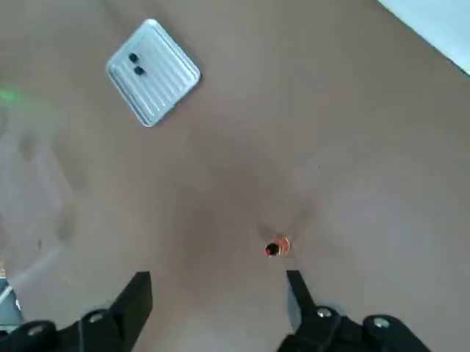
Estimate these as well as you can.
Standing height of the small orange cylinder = 3.5 inches
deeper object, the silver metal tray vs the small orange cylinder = the silver metal tray
